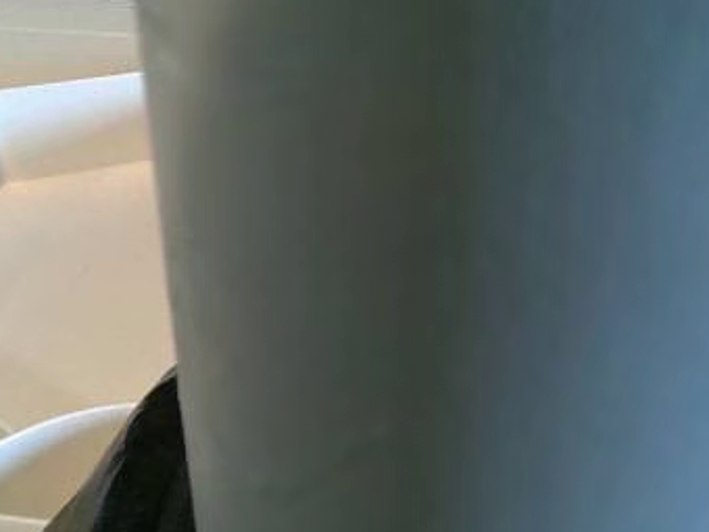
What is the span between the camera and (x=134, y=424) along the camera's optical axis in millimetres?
69

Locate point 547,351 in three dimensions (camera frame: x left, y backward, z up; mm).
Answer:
(-12, -51, -5)

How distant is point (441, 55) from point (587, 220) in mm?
12

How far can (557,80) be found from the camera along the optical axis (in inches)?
1.79

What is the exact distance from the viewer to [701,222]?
48 mm

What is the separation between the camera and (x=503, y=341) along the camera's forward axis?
51 millimetres

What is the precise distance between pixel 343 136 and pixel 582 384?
0.069 ft

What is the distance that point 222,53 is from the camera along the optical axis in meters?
0.05

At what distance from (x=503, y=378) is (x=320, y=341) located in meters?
0.01

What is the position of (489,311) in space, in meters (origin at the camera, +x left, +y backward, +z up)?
(-0.008, -0.051, -0.003)

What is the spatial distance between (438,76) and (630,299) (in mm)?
17

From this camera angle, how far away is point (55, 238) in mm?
237

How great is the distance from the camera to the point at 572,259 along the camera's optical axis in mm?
49

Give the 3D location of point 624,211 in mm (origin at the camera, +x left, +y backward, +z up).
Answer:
(-15, -48, 3)

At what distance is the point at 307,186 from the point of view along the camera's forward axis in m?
0.05

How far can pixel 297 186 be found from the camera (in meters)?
0.05
